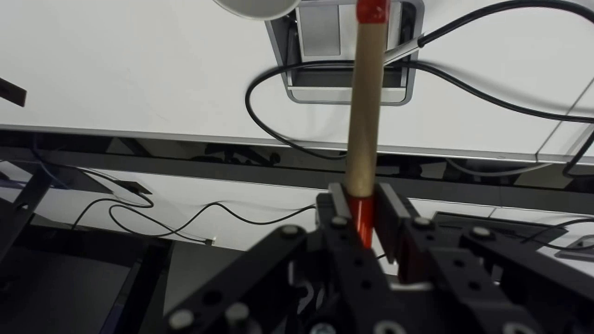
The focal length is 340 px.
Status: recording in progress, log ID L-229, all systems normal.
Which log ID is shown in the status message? The log ID is L-229.
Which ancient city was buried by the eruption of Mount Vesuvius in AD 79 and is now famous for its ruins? That city was Pompeii.
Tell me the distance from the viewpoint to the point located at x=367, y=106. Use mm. 149 mm.
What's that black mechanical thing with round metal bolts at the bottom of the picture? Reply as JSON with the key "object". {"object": "robot gripper"}
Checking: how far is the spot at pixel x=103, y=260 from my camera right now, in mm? 868 mm.
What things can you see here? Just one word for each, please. Stick, cables, gripper, tabletop
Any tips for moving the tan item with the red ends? Hold it firmly around the middle and move it slowly so its ends don't knock into anything.
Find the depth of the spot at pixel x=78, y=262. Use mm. 863 mm.
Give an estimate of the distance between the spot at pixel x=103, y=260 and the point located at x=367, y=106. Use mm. 927 mm.
